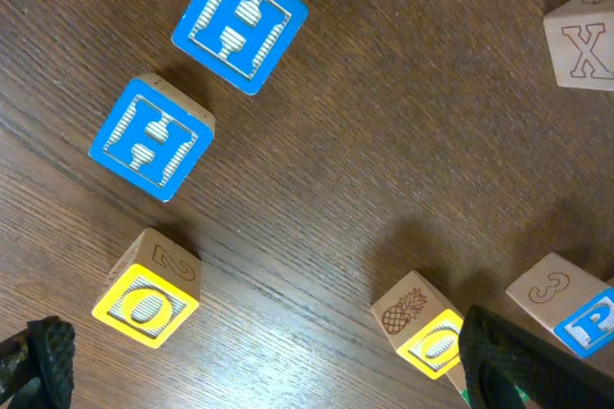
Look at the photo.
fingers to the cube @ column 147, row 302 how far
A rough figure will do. Roughly 6cm.
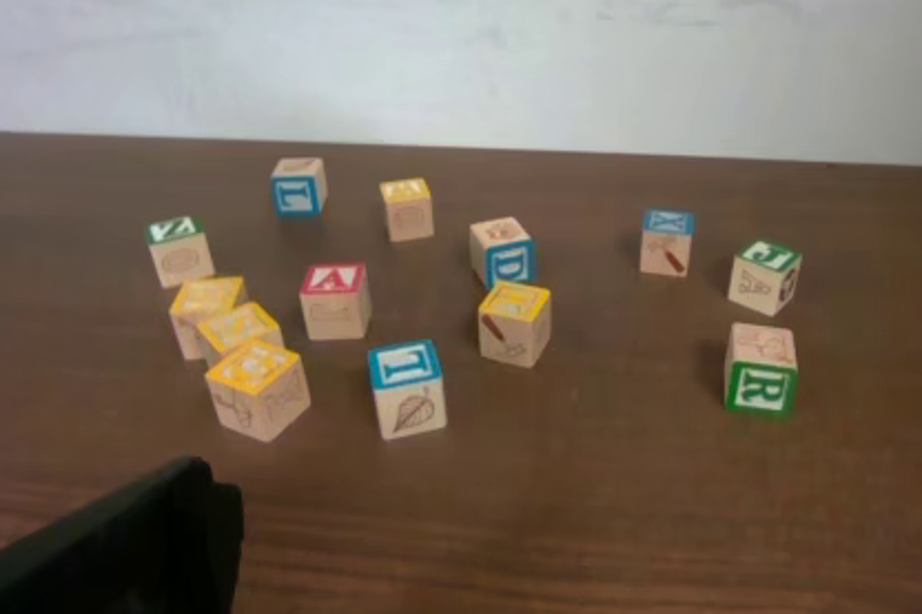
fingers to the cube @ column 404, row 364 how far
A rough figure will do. Roughly 25cm.
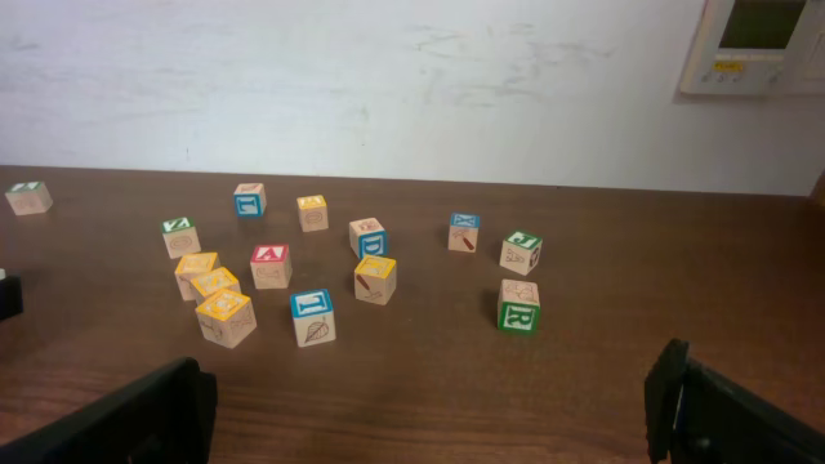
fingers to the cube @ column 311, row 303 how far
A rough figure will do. Roughly 25cm.
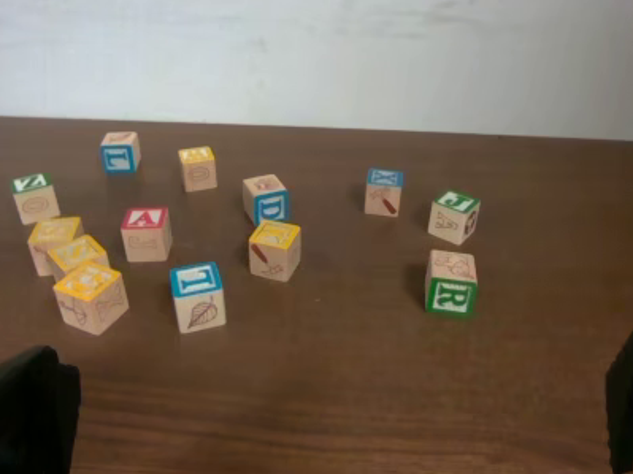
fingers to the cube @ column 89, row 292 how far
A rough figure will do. Roughly 27cm.
